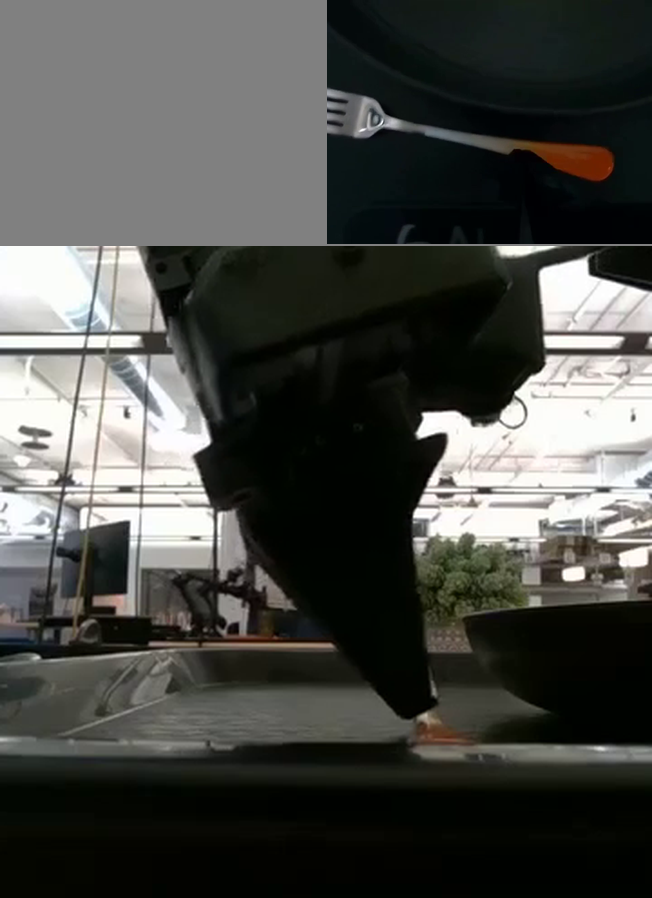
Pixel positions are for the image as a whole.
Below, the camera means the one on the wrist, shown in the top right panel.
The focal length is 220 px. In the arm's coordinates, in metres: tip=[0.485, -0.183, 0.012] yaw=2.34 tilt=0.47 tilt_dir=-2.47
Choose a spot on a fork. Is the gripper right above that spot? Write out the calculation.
Fork: at (457, 136)
Going straight down, the gripper lands at: (523, 161)
Gap right in the image ≈ -0.035 m
Gap up in the image ≈ 0.013 m
Image right, in the arm's axes = (cos(yaw), sin(yaw)) = (cos(2.34), sin(2.34)) = (-0.696, 0.718)
Image up, in the arm's axes = (-sin(yaw), cos(yaw)) = (-0.718, -0.696)
Move = gap right * image right + gap up * image up = -0.035 * (-0.696, 0.718) + 0.013 * (-0.718, -0.696) = (0.015, -0.034) m
Target = tip + move = (0.485, -0.183) + (0.015, -0.034) = (0.500, -0.217) m
Distance to move = sqrt(0.015^2 + (-0.034)^2) = 0.037 m
Lined up (within 0.02 m)? 0.037 >= 0.02, so no
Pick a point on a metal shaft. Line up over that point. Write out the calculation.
Metal shaft: at (490, 142)
Going straight down, the gripper lands at: (523, 161)
Gap right in the image ≈ -0.018 m
Gap up in the image ≈ 0.010 m
Image right, in the arm's axes = (cos(yaw), sin(yaw)) = (cos(2.34), sin(2.34)) = (-0.696, 0.718)
Image up, in the arm's axes = (-sin(yaw), cos(yaw)) = (-0.718, -0.696)
Move = gap right * image right + gap up * image up = -0.018 * (-0.696, 0.718) + 0.010 * (-0.718, -0.696) = (0.005, -0.020) m
Target = tip + move = (0.485, -0.183) + (0.005, -0.020) = (0.490, -0.203) m
Distance to move = sqrt(0.005^2 + (-0.020)^2) = 0.021 m
Lined up before the move (within 0.02 m)? 0.021 >= 0.02, so no
